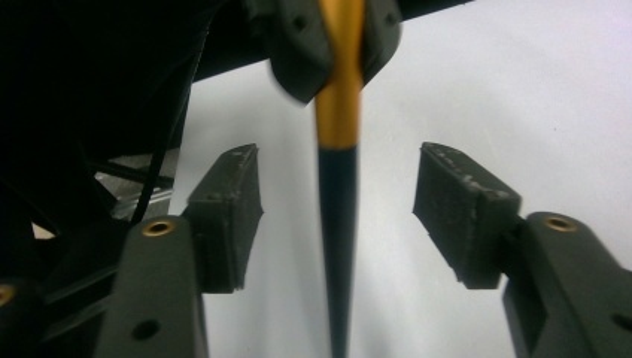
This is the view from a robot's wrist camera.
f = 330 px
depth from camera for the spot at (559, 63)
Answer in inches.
11.5 inches
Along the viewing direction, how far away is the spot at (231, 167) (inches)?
3.5 inches
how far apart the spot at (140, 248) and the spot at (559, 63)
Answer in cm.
36.4 centimetres
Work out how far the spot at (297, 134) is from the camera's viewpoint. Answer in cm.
30.7 centimetres
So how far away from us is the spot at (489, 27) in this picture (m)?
0.364 metres
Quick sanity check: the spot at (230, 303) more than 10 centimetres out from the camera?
Yes
